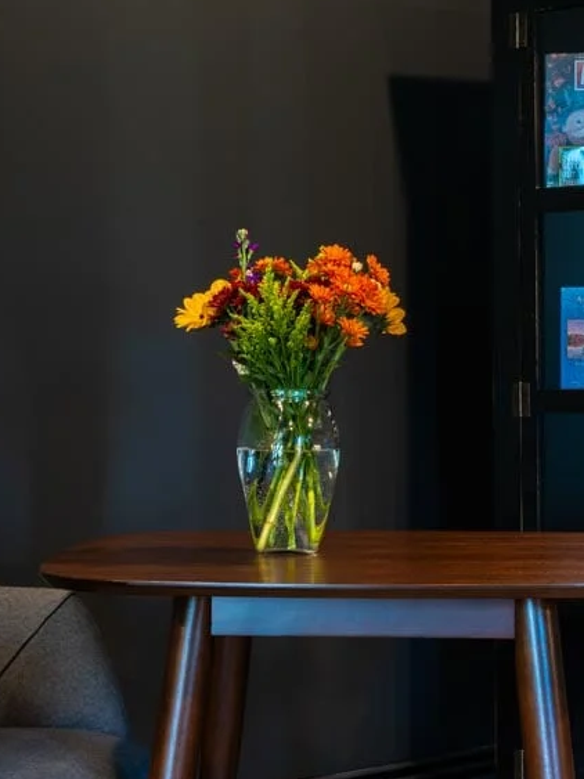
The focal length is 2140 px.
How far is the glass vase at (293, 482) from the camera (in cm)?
330.9
